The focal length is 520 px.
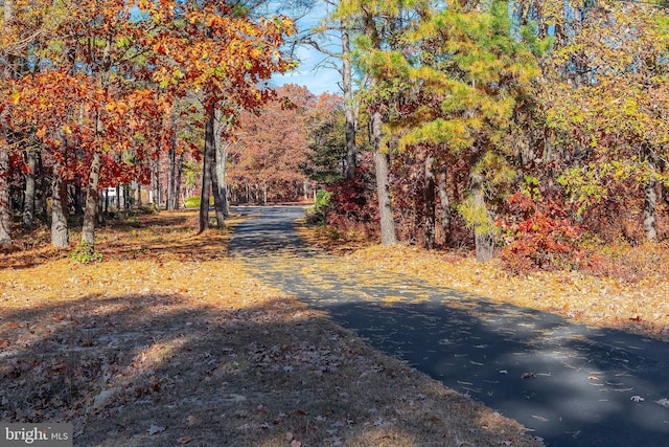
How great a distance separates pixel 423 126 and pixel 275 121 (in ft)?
179

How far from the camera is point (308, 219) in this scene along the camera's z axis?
32.7 meters

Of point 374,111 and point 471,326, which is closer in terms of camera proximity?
point 471,326

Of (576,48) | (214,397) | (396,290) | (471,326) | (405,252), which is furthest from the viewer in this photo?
(405,252)

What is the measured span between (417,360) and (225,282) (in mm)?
7125

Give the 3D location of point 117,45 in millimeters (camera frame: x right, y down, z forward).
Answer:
(-6160, -5047, 14891)

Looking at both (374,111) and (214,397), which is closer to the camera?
(214,397)

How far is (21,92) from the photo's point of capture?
11797 millimetres

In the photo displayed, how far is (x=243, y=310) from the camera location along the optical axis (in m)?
9.40

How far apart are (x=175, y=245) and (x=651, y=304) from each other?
1661cm

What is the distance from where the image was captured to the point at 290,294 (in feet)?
35.6

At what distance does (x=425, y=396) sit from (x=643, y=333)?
4.25m

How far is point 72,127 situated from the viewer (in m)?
15.3

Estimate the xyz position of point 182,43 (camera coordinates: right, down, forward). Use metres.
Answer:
(-3.68, -4.35, 12.68)

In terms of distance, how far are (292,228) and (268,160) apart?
127 feet

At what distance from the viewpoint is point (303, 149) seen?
65.9 metres

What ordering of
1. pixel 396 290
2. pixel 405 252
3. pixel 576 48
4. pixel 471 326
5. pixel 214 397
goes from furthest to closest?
pixel 405 252, pixel 576 48, pixel 396 290, pixel 471 326, pixel 214 397

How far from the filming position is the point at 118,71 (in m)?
17.0

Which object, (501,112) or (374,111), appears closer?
(501,112)

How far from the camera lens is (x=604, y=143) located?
45.8 feet

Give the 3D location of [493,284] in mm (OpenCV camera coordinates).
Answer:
(3504, 1333, 11523)

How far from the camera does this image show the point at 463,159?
52.3ft

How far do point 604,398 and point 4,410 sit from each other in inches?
247
